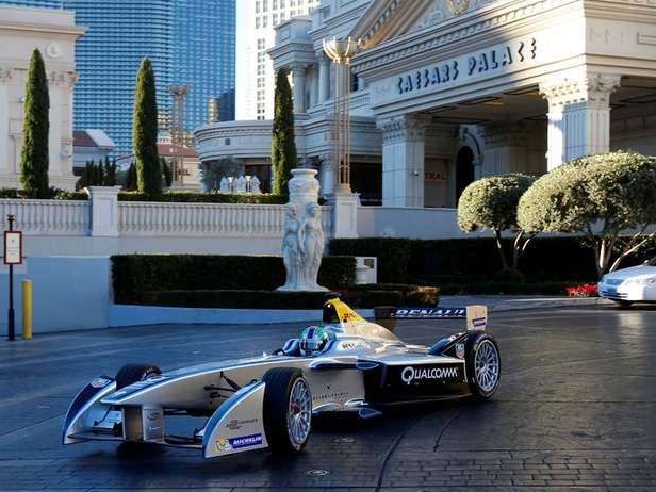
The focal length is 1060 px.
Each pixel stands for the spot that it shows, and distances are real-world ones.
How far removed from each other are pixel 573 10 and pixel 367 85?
18738mm

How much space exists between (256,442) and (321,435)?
1488 millimetres

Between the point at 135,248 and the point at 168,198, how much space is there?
8.58 feet

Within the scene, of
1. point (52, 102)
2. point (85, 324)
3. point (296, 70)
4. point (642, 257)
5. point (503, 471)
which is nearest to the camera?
point (503, 471)

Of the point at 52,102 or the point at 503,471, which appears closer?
the point at 503,471

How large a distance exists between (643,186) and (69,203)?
16.3 m

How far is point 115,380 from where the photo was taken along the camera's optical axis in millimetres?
9532

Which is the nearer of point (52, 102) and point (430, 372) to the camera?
point (430, 372)

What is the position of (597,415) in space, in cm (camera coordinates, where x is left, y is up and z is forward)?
(-267, -168, 1038)

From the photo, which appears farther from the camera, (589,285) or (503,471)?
(589,285)

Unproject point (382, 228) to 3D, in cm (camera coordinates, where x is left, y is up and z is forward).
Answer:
(-191, 61, 3676)

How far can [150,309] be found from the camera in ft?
79.7

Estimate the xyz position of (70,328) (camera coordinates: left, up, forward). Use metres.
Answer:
(5.88, -1.89, 24.71)

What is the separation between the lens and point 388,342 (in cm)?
1125

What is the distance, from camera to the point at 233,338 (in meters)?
19.6

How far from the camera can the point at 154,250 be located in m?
31.8

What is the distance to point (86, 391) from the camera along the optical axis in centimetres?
931

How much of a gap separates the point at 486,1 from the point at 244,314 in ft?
76.1

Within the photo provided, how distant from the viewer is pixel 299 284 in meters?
23.9

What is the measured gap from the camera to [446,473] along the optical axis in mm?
8182

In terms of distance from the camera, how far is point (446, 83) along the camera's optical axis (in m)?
45.1

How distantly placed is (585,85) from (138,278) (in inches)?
746

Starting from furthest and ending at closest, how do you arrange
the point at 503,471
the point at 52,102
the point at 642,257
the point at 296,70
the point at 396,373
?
the point at 296,70
the point at 52,102
the point at 642,257
the point at 396,373
the point at 503,471
